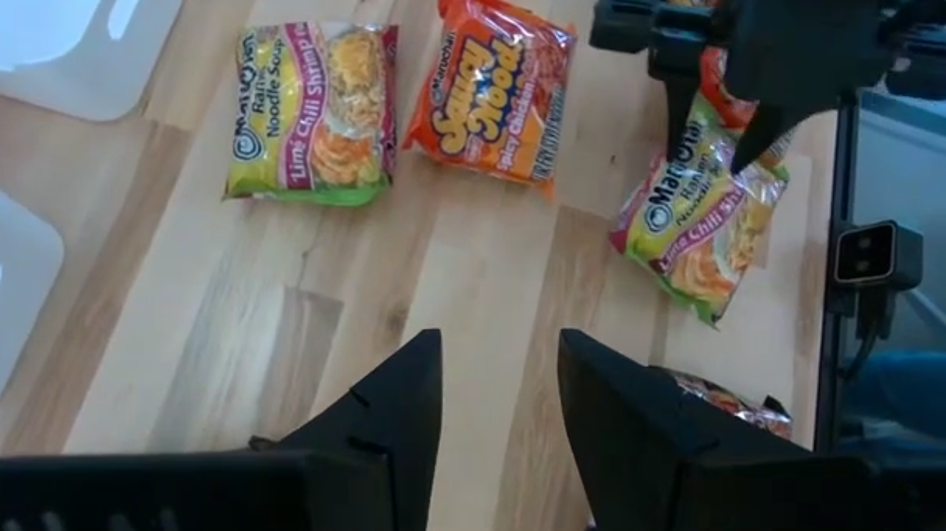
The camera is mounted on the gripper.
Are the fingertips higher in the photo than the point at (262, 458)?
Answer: Yes.
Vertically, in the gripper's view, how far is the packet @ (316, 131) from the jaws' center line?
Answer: Up by 27 mm.
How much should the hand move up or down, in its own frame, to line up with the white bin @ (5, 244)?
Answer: Down by 21 mm.
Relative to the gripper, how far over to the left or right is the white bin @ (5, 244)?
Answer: Left by 241 mm.
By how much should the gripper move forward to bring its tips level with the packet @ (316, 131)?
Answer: 236 mm.
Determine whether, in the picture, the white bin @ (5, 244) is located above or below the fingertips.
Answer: Above.
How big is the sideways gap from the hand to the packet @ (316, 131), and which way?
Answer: Left by 99 mm.
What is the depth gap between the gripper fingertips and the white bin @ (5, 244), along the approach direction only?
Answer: 147 mm.
